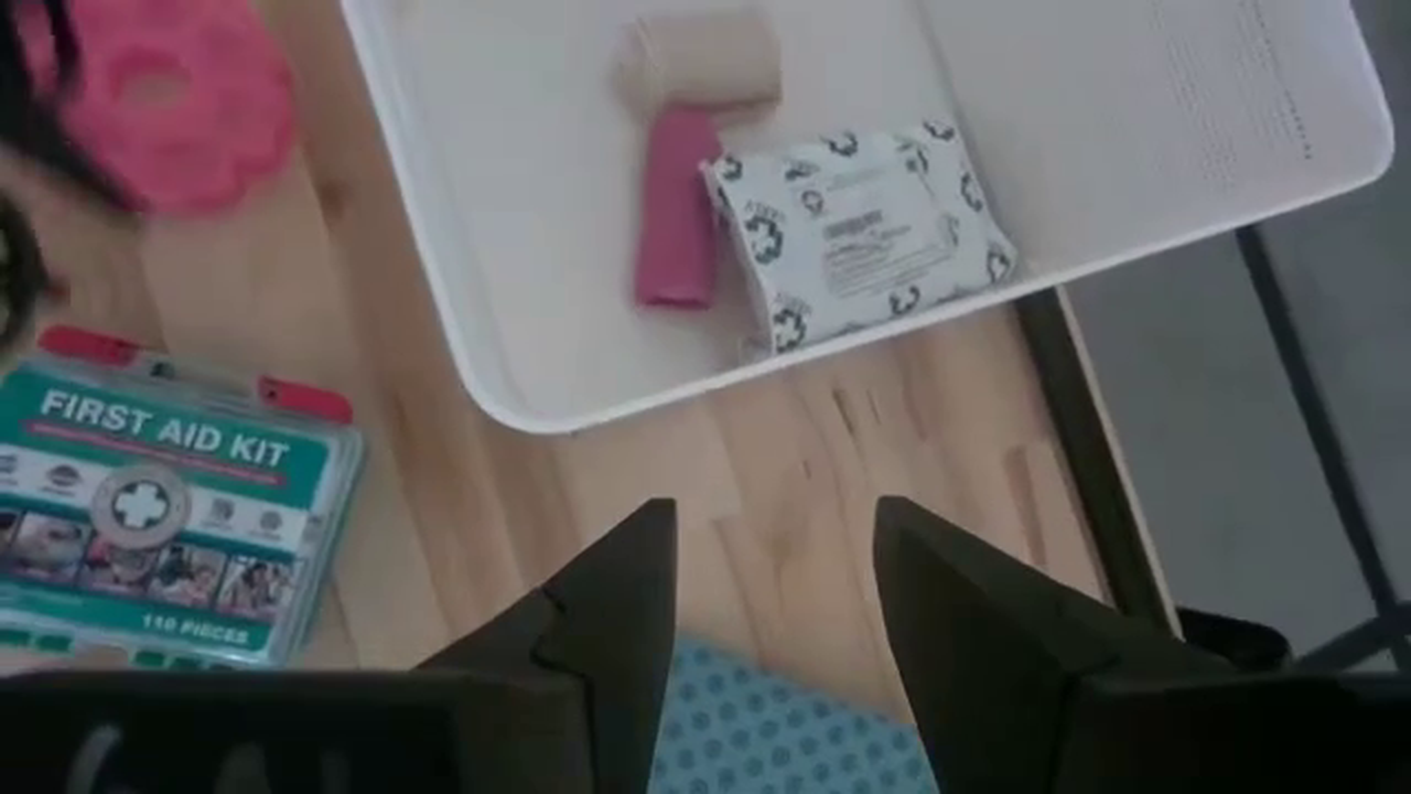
For a person facing the camera, which one is on their right, the beige roll or the pink spiky disc?
The pink spiky disc.
Within the frame, could more equal-width items be lined up side by side to the left of the pink spiky disc than to its right?
No.
Using screen coordinates where y increases downward, is the dy needed to move a cursor from the white black-patterned pouch to the beige roll positive or negative?
Negative.
